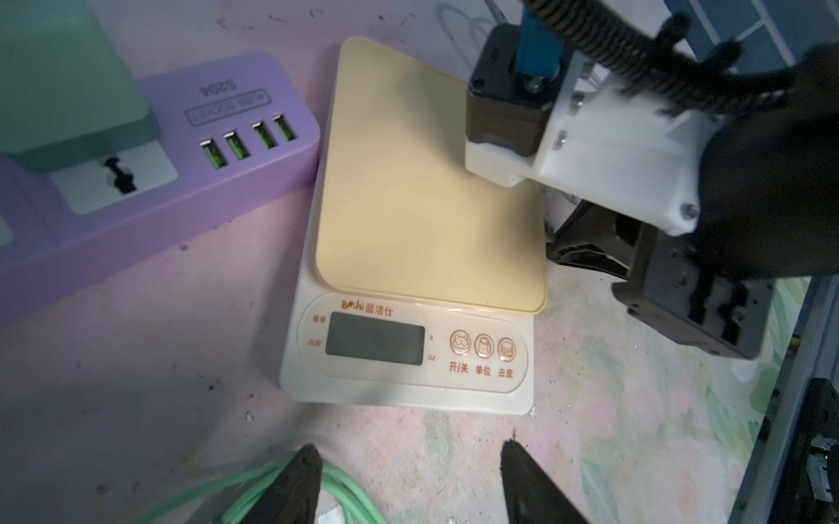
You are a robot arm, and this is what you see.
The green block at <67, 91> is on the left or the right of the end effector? left
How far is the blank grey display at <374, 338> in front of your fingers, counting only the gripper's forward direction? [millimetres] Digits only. 47
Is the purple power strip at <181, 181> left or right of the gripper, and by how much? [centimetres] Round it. 9 left
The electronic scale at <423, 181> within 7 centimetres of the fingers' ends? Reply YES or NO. NO
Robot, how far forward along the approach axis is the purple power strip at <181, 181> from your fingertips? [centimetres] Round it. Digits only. 6
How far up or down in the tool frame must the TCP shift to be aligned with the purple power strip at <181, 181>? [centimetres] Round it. 7 up
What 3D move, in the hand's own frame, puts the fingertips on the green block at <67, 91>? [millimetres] 100 left; 96 up; 38 forward
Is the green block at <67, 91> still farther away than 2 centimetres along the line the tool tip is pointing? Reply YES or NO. YES
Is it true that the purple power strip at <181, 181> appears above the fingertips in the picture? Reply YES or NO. YES
